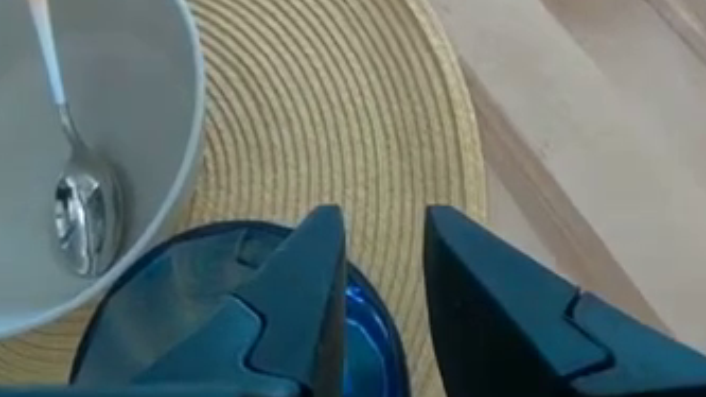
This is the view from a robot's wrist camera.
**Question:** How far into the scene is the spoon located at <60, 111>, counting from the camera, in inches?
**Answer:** In camera coordinates, the spoon located at <60, 111> has a depth of 11.6 inches.

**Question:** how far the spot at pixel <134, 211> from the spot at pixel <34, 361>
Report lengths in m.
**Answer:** Measured in 3D, the distance from the spot at pixel <134, 211> to the spot at pixel <34, 361> is 0.077 meters.

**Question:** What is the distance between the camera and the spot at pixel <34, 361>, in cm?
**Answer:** Seen from the camera, the spot at pixel <34, 361> lies at a depth of 30.2 centimeters.

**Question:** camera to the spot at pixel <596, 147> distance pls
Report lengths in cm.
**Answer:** In this image, the depth of the spot at pixel <596, 147> is roughly 28.9 centimeters.

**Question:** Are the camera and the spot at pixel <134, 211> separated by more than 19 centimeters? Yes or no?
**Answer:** Yes.

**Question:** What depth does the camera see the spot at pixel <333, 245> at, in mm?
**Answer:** The spot at pixel <333, 245> lies at roughly 91 millimeters from the camera.

